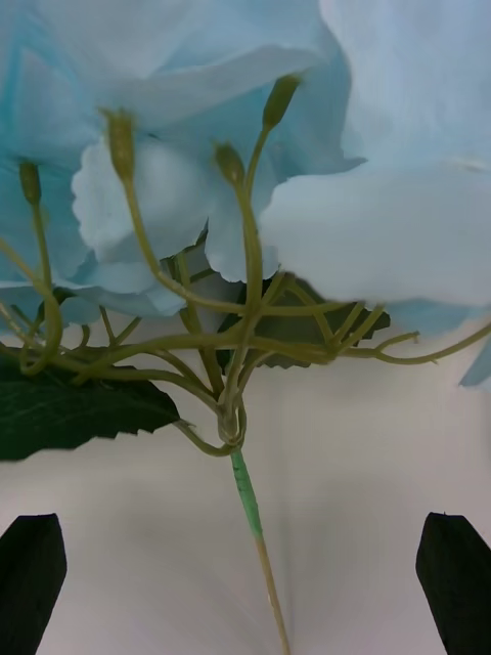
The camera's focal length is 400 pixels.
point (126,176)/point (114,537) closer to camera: Point (126,176)
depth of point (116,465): 0.156 meters
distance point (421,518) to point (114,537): 0.143 meters
